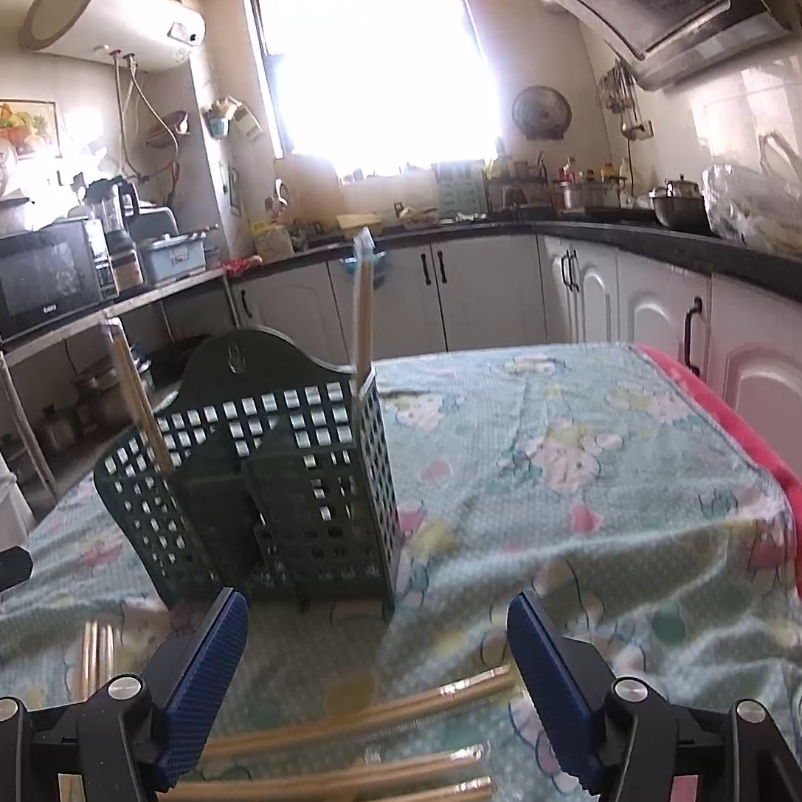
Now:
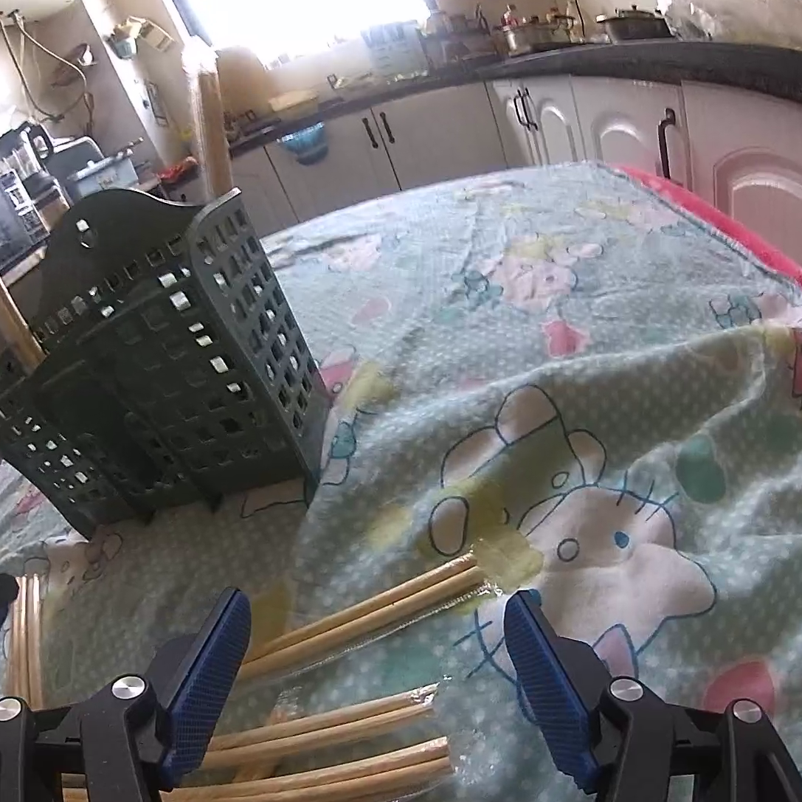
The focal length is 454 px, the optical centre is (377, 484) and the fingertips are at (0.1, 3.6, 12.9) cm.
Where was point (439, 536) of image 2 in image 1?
[486, 654]
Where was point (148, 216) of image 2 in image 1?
[296, 367]
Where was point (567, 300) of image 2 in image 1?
[590, 487]
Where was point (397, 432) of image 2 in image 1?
[460, 579]
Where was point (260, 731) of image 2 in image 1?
[346, 772]
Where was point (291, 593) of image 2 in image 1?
[375, 681]
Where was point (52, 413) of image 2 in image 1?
[187, 504]
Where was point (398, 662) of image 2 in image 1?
[453, 733]
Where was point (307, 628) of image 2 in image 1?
[385, 706]
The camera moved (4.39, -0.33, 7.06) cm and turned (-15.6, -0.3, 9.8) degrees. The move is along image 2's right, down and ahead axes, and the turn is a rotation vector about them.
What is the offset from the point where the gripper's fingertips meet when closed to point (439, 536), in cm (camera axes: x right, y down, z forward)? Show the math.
Match in image 1: (486, 654)
Lens distortion: too large to triangulate
Estimated depth ~ 15.7 cm
Right of the camera = (x - centre x) * depth / focal length = (439 - 377) * 15.7 / 454 = 2.1 cm
Down from the camera = (y - centre y) * depth / focal length = (536 - 484) * 15.7 / 454 = 1.8 cm
Offset = (right, down, depth) - fingertips = (2.1, 1.8, 15.7) - (0.1, 3.6, 12.9) = (2.0, -1.8, 2.8) cm
Would closing now pinch that exact spot? no
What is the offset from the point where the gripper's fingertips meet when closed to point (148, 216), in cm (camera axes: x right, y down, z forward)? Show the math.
Match in image 1: (296, 367)
Lens distortion: too large to triangulate
Estimated depth ~ 17.1 cm
Right of the camera ~ -11.1 cm
Down from the camera ~ -13.0 cm
Offset = (right, down, depth) - fingertips = (-11.1, -13.0, 17.1) - (0.1, 3.6, 12.9) = (-11.2, -16.6, 4.2) cm
Would closing now pinch that exact spot? no
